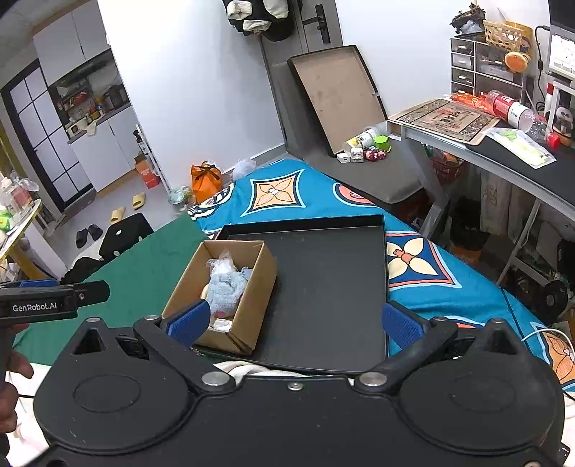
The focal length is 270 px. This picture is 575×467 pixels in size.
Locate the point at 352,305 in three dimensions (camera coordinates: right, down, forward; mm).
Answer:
(104, 127, 481)

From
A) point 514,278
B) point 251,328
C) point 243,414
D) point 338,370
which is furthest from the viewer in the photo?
point 514,278

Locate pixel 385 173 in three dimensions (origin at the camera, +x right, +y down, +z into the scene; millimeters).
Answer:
(289, -203, 813)

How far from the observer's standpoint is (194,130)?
1.554m

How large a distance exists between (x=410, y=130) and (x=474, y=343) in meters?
0.516

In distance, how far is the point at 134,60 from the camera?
108.6 centimetres

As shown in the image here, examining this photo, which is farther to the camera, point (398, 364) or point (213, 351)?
point (213, 351)

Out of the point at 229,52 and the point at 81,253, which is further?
the point at 81,253

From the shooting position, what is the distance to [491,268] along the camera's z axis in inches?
29.90

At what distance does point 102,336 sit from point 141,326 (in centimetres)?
1.5

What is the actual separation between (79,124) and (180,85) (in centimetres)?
158.6

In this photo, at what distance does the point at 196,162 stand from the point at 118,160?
140.4 centimetres

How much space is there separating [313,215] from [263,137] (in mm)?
1381

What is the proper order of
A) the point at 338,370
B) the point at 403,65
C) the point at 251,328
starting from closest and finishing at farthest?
1. the point at 338,370
2. the point at 251,328
3. the point at 403,65

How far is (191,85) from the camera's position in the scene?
1.382 m

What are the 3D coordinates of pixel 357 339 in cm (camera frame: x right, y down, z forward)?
(10.5, 17.7, 43.0)

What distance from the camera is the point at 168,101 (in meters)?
1.361

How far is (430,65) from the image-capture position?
710 mm

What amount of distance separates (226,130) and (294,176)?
1.088 m

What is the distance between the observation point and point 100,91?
6.745 ft

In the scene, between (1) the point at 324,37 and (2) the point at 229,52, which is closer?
(1) the point at 324,37

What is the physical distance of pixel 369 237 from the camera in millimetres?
587

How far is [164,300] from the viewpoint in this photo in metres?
0.595
